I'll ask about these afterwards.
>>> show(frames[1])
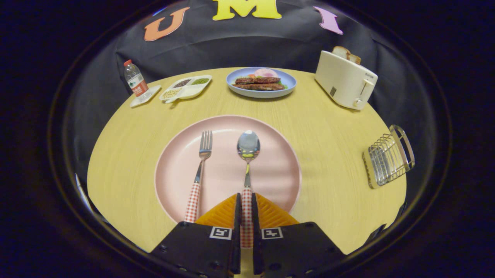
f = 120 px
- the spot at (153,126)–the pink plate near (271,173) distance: 11.5 inches
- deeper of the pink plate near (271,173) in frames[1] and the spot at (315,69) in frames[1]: the spot at (315,69) in frames[1]
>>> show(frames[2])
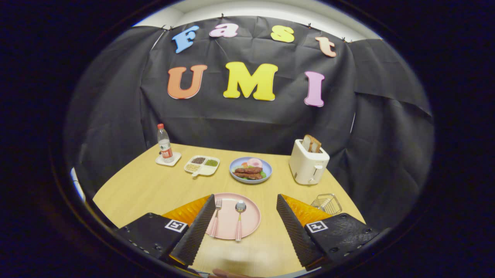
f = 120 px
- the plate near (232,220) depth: 12.1 inches
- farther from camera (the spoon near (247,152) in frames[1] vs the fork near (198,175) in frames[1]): the spoon
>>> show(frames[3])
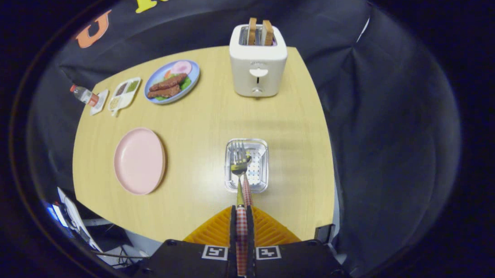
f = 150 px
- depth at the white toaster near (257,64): 10.3 inches
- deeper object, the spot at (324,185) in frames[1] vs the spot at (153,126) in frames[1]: the spot at (153,126) in frames[1]
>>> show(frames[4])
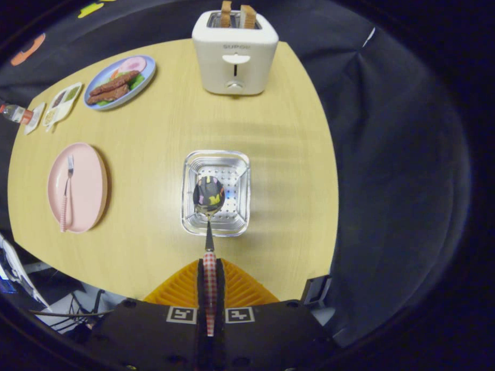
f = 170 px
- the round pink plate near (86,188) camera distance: 9.3 inches
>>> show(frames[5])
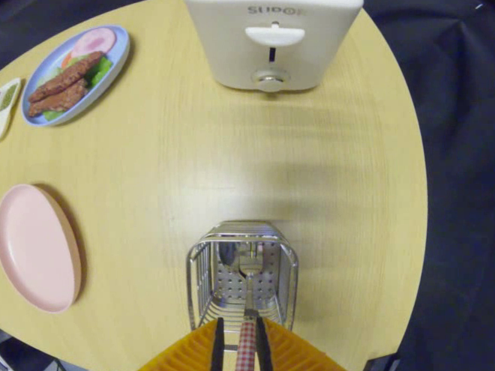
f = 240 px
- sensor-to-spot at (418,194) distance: 9.5 inches
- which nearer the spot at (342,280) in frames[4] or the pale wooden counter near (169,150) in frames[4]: the pale wooden counter near (169,150) in frames[4]
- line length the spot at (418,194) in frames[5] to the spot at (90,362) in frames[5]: 22.8 inches
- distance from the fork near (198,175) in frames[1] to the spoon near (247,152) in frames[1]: 3.2 inches
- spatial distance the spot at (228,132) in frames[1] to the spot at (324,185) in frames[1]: 7.5 inches
